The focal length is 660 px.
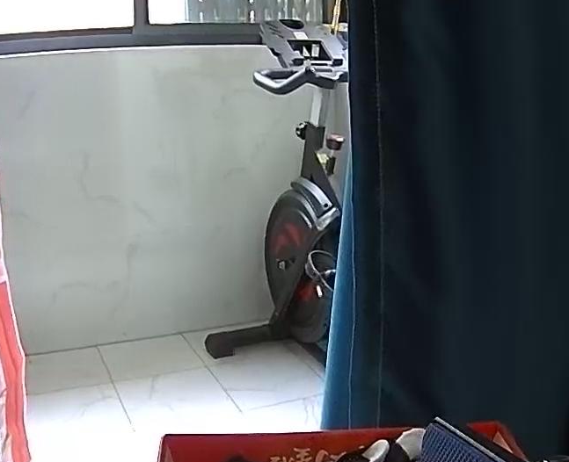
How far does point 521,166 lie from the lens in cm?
61.4

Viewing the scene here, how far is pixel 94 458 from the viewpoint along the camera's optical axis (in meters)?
1.538

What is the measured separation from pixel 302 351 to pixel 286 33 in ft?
3.314

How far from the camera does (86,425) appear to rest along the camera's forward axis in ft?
5.545

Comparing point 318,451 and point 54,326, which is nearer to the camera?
point 318,451

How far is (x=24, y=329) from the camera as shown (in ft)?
6.829

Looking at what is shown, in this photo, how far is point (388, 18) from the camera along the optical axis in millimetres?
590

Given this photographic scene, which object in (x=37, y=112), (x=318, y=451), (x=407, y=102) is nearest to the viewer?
(x=318, y=451)

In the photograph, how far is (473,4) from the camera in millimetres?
578

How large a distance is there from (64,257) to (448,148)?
1.723m

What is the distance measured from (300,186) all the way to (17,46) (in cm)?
101.1

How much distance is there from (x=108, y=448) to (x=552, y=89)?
1.418 metres

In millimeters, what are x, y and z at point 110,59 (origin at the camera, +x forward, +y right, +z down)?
(2021, -550, -559)

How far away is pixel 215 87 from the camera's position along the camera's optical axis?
217.7cm

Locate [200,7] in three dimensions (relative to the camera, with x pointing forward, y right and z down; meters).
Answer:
(2.246, -0.287, -0.801)

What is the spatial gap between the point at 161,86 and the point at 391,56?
1.617 metres

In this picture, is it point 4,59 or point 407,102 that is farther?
point 4,59

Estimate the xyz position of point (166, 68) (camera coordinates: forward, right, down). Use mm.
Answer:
(2102, -379, -540)

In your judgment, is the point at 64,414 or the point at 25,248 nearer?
the point at 64,414

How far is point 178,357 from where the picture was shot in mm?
2113

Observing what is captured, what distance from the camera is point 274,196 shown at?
2.324m

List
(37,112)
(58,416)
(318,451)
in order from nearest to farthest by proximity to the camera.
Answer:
(318,451) < (58,416) < (37,112)

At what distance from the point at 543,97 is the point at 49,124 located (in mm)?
1719
